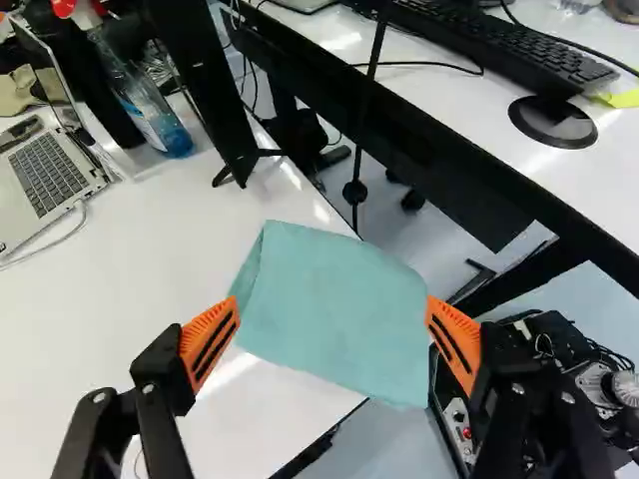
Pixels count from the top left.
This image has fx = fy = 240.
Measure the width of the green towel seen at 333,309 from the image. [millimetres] Roughly 188 millimetres.
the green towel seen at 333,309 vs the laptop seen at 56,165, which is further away The laptop is farther.
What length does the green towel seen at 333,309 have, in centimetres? Approximately 27.4 centimetres.
